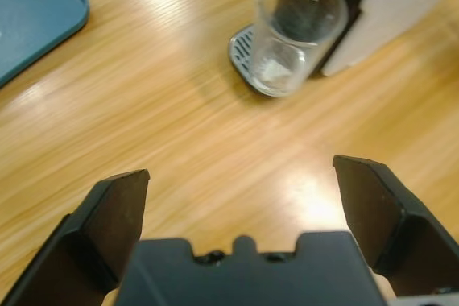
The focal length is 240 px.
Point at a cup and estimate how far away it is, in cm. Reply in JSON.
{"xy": [302, 13], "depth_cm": 23.2}
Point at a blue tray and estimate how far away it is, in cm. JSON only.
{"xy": [25, 17], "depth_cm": 26.9}
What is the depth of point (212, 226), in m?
0.261
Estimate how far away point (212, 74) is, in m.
0.288
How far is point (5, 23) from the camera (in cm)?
26.6
